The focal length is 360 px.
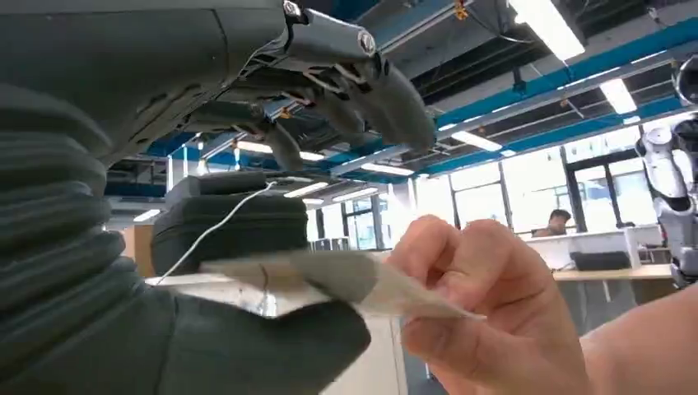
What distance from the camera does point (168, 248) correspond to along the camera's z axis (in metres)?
0.571

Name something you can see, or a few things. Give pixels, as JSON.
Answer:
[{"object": "card", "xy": [329, 279]}]
